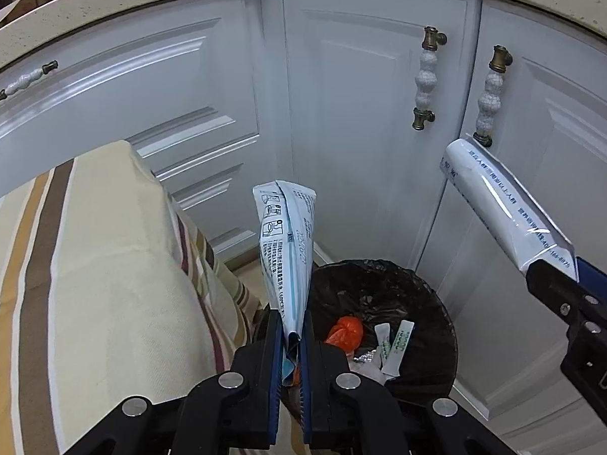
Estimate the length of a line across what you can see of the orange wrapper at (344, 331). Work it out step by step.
Physical size ≈ 4.8 cm
Edge pixels: (333, 325), (362, 342)
Apparent size = √((362 - 333)² + (342 - 325)²) = 34 px
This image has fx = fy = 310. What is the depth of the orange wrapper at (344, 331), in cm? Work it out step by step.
Distance = focal length × physical size / apparent size = 310 × 4.8 / 34 = 43.8 cm
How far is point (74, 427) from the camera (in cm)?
10.4
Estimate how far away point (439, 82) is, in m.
0.271
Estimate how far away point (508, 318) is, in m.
0.331
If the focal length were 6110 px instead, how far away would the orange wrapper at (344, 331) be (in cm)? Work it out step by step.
Distance = focal length × physical size / apparent size = 6110 × 4.8 / 34 = 862.6 cm
